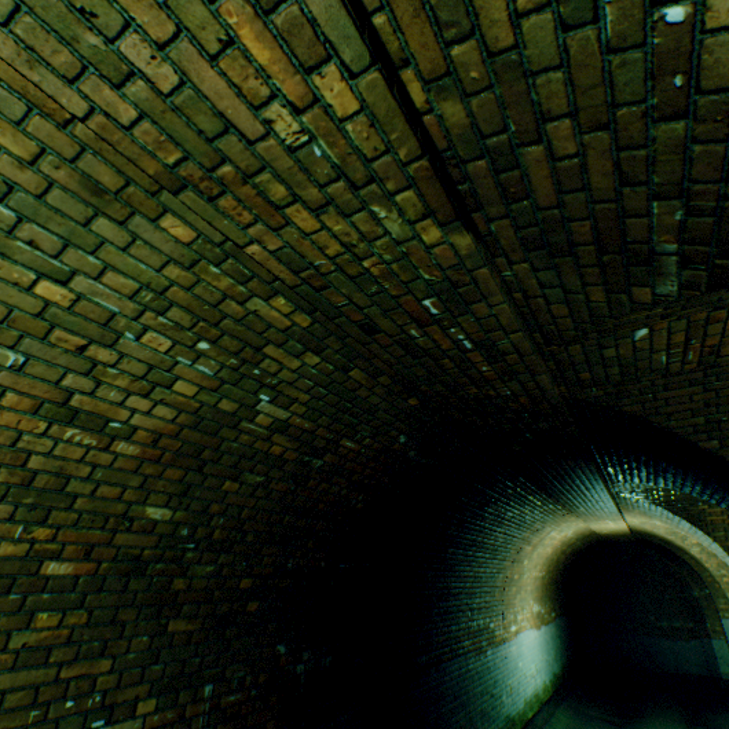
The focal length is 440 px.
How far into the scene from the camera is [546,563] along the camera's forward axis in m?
12.4

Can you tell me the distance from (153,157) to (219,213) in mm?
271

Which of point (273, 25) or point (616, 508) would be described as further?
point (616, 508)

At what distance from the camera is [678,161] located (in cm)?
133

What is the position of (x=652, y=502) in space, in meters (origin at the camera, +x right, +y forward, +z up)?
(4.88, 7.35, -2.36)

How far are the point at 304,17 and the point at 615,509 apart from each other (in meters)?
9.50

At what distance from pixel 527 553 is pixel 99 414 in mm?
10429

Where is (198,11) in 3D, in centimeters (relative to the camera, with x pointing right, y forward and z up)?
(-39, 108, 82)

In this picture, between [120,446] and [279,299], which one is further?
[120,446]

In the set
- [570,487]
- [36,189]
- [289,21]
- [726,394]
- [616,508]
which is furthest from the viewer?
[616,508]

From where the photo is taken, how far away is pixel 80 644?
2.44 meters

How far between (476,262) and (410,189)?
492 mm

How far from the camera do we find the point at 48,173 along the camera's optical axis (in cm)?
152

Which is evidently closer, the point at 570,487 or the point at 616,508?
the point at 570,487

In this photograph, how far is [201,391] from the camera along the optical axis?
2.51m

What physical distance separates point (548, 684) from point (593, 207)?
13.9 metres

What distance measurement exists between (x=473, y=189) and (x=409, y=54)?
536 mm

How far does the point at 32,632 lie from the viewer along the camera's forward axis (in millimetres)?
2251

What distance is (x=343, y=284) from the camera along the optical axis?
2002 millimetres

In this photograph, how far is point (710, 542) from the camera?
25.2 feet

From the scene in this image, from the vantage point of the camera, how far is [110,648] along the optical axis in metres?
2.57

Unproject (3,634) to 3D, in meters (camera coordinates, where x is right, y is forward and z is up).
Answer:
(-1.84, 2.15, -1.38)

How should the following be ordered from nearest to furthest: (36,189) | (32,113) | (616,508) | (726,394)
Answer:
(32,113) < (36,189) < (726,394) < (616,508)
